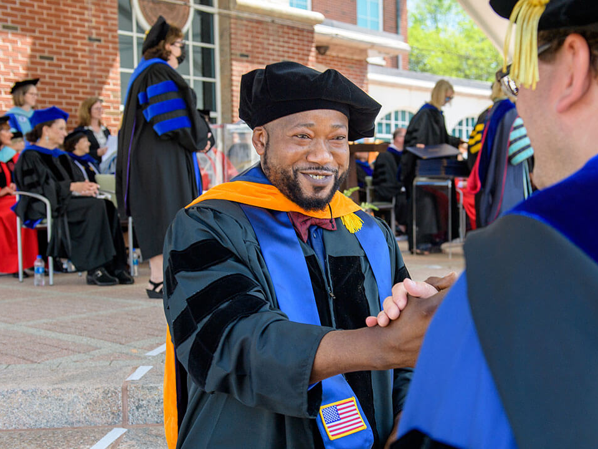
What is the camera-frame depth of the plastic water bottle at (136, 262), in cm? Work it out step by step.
Edge pixels: (136, 248), (134, 276)
Actual size across the view ≈ 32.6 cm
Size in pixels = √((136 - 134)² + (276 - 248)²) = 28 px
Focal length ≈ 660 px
Depth = focal length × actual size / size in pixels = 660 × 32.6 / 28 = 768.4 cm
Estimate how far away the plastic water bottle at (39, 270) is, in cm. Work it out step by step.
Edge pixels: (38, 254), (39, 285)
Actual size across the view ≈ 31.7 cm
Size in pixels = √((39 - 38)² + (285 - 254)²) = 31 px
Depth = focal length × actual size / size in pixels = 660 × 31.7 / 31 = 674.9 cm
